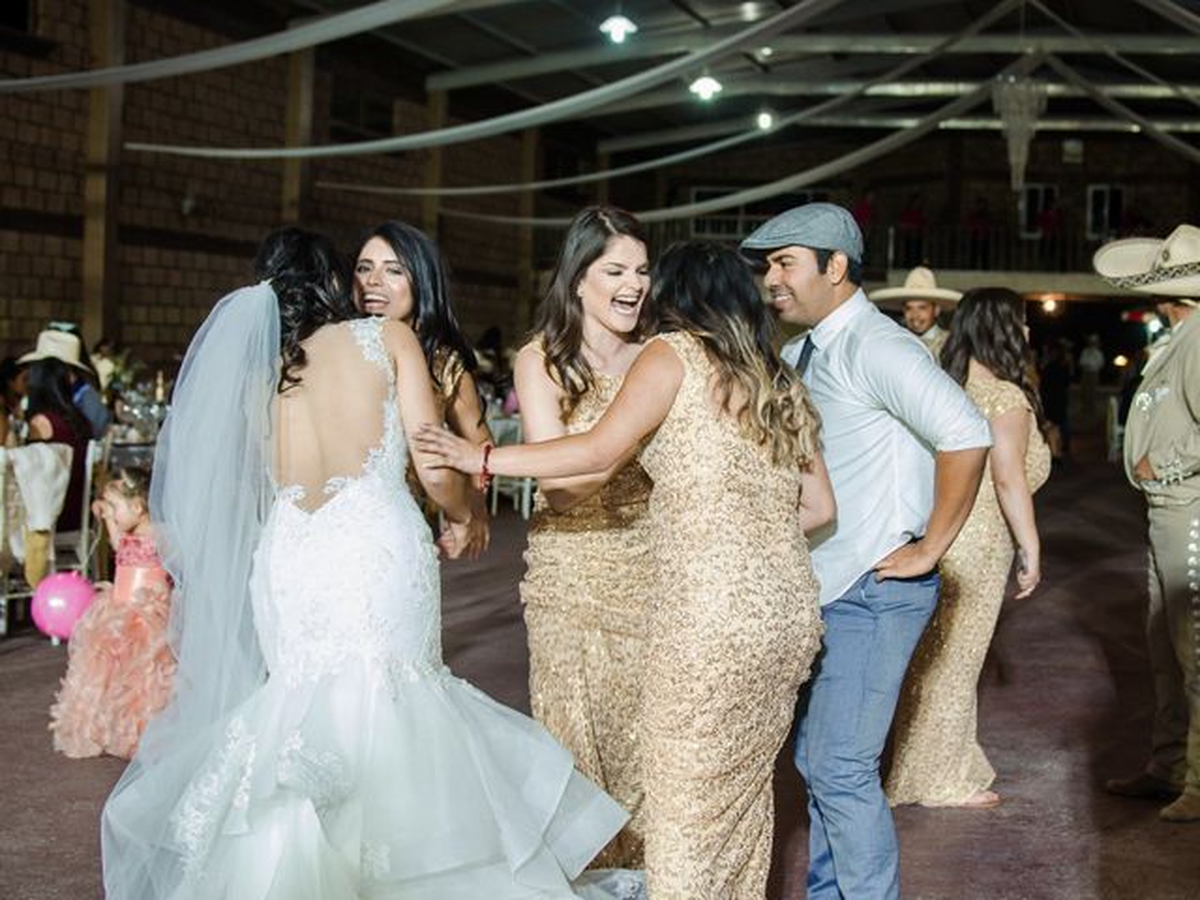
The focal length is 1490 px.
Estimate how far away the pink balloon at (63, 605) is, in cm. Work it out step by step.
Edge pixels: (78, 571), (41, 632)
Real size ≈ 29.4 cm
Size in the image = √((78 − 41)² + (632 − 571)²) = 71 px
Depth = focal length × real size / size in the image = 1490 × 29.4 / 71 = 617.0 cm
